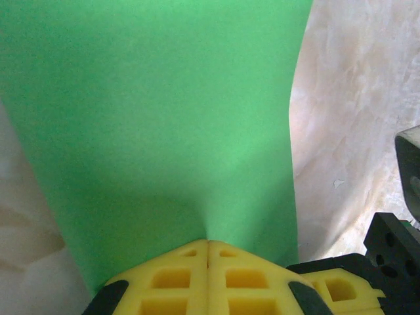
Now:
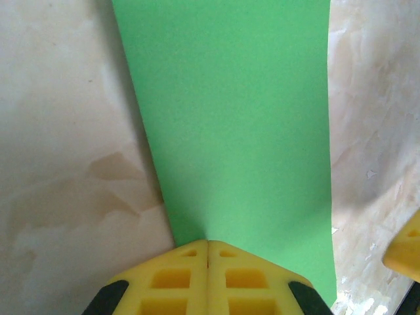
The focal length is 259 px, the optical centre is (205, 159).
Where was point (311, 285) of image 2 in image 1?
on the gripper
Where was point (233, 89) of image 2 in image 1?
[160, 98]
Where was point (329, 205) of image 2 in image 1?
[291, 220]
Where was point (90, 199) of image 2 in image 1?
out of view
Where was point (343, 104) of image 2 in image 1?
[307, 110]
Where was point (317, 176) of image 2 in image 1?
[277, 191]
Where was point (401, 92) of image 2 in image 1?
[371, 95]
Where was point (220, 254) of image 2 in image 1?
on the gripper
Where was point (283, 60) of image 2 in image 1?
[229, 61]
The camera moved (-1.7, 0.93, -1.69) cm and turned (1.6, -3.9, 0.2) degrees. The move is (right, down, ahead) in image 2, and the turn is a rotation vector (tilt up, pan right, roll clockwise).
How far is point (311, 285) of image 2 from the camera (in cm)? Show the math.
In image 1: it moves with the camera, so can't triangulate
Estimated depth ≈ 6.4 cm
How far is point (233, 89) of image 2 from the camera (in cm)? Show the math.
In image 1: (160, 98)
Lens distortion: small
Without the rotation = (160, 98) rotated by (-1.6, 3.9, -0.2) degrees = (178, 106)
Shift in x = 178 − 233 = -55 px
Pixels from centre = 178 − 205 = -27 px
Depth = (focal length × move right − pixels from centre × move ahead) / shift = (259 × (-1.7) − (-27) × (-1.69)) / (-55) = (-440.3 − 45.63) / (-55) = -485.93 / (-55) = 8.8 cm
